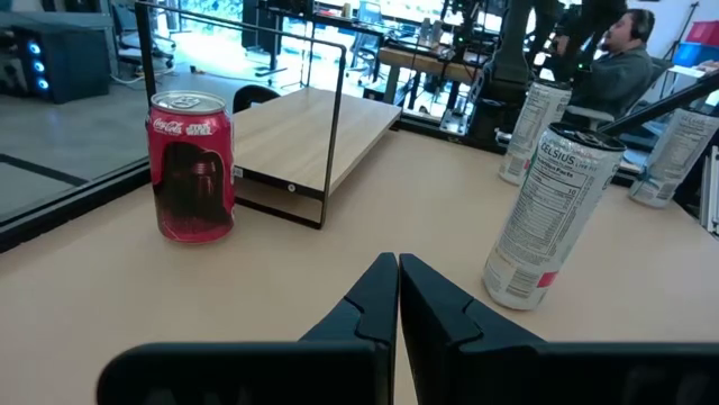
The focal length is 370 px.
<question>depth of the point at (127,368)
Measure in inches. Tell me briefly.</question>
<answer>The point at (127,368) is at a depth of 1.4 in.</answer>
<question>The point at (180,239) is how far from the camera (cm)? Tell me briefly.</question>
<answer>Seen from the camera, the point at (180,239) lies at a depth of 31.1 cm.</answer>
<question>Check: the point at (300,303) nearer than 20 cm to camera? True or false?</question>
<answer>False</answer>
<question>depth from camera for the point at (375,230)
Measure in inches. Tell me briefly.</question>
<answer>The depth of the point at (375,230) is 15.8 in.</answer>
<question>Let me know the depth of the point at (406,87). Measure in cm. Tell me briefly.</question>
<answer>Seen from the camera, the point at (406,87) lies at a depth of 233.4 cm.</answer>
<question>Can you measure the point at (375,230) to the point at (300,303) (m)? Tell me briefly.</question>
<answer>The estimated distance from the point at (300,303) to the point at (375,230) is 0.140 m.</answer>
